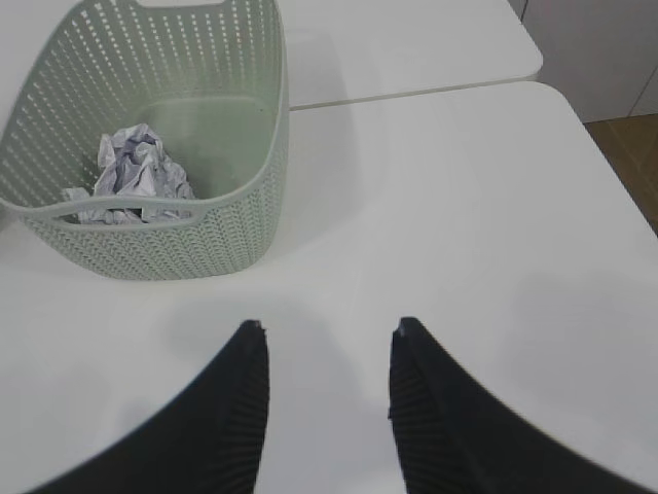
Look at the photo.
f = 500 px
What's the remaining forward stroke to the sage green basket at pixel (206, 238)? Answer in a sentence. I'd say 14.7 cm.
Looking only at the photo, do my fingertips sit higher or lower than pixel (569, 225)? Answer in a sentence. The fingertips are lower in the photo.
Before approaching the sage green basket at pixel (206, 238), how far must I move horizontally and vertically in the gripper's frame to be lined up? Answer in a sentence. Go 6.2 cm to the left and 4.5 cm down.
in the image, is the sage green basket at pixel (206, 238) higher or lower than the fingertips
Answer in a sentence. The sage green basket at pixel (206, 238) is higher in the image.
